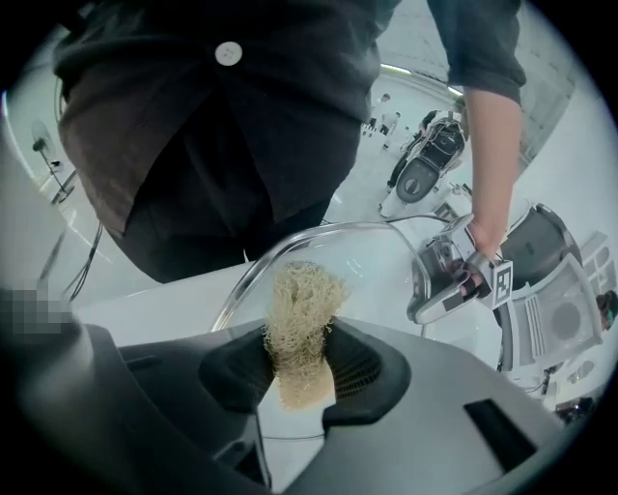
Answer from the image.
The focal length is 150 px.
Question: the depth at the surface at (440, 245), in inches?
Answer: 7.1 in

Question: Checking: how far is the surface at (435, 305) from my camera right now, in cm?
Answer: 14.7 cm

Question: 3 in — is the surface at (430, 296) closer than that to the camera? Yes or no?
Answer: no

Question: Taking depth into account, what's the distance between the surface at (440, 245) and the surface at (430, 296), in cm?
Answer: 8.1 cm

